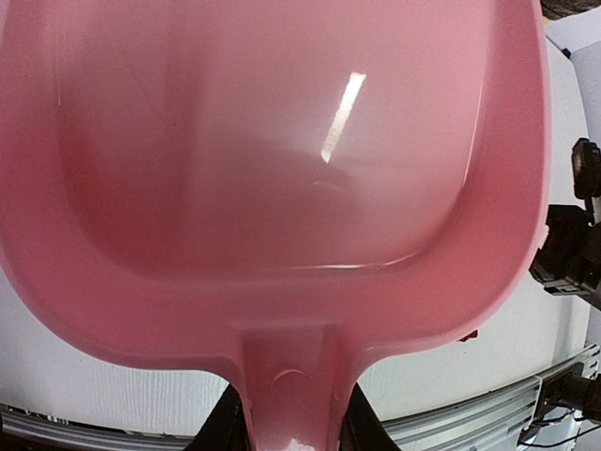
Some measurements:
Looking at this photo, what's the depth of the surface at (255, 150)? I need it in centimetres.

approx. 8.3 centimetres

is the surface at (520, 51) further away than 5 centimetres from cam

yes

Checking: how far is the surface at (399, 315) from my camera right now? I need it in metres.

approx. 0.075 metres

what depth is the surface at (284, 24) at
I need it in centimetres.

approx. 8.0 centimetres

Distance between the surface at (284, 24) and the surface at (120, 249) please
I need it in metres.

approx. 0.078 metres

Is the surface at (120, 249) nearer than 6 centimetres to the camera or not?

no

